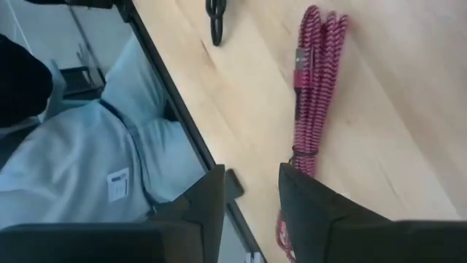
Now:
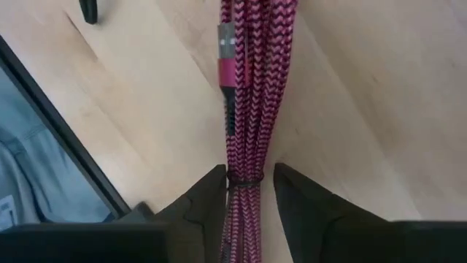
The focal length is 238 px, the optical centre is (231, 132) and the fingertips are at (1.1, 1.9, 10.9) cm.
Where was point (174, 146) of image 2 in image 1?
[259, 129]
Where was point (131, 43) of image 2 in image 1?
[239, 58]
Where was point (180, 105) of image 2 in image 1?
[266, 100]
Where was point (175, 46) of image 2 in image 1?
[267, 60]
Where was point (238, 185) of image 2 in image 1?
[298, 155]
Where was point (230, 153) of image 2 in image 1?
[296, 132]
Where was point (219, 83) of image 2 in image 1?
[294, 84]
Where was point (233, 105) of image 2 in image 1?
[300, 100]
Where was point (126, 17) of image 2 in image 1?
[238, 42]
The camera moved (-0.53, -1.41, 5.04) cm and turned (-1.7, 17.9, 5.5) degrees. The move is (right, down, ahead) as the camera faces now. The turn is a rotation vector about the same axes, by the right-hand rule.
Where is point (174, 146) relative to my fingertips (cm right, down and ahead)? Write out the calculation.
Same point in image 1: (259, 129)
Lens distortion: small
With the camera's turn undone = (259, 129) rotated by (1.7, -17.9, -5.5) degrees = (183, 123)
Shift in y = 123 - 146 = -23 px
Pixels from centre = 123 - 132 = -9 px
Depth = (focal length · move down - pixels from centre · move ahead) / shift = (238 · (-1.41) - (-9) · 5.04) / (-23) = (-335.58 - (-45.36)) / (-23) = -290.22 / (-23) = 12.6 cm
Right of the camera = (x - centre x) · depth / focal length = (174 - 231) · 12.6 / 238 = -3.0 cm
Down from the camera = (y - centre y) · depth / focal length = (146 - 132) · 12.6 / 238 = 0.7 cm
Offset = (right, down, depth) - fingertips = (-3.0, 0.7, 12.6) - (1.1, 1.9, 10.9) = (-4.1, -1.2, 1.7) cm
Between the fingers? no
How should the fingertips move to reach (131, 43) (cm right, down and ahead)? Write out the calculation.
Same point in image 1: (239, 58)
Lens distortion: small
With the camera's turn undone = (239, 58) rotated by (1.7, -17.9, -5.5) degrees = (155, 50)
Shift in x = 155 - 131 = 24 px
Pixels from centre = 155 - 231 = -76 px
Depth = (focal length · move right - pixels from centre · move ahead) / shift = (238 · (-0.53) - (-76) · 5.04) / 24 = (-126.14 - (-383.04)) / 24 = 256.9 / 24 = 10.7 cm
Right of the camera = (x - centre x) · depth / focal length = (131 - 231) · 10.7 / 238 = -4.5 cm
Down from the camera = (y - centre y) · depth / focal length = (43 - 132) · 10.7 / 238 = -4.0 cm
Offset = (right, down, depth) - fingertips = (-4.5, -4.0, 10.7) - (1.1, 1.9, 10.9) = (-5.6, -5.9, -0.2) cm
Between the fingers? no
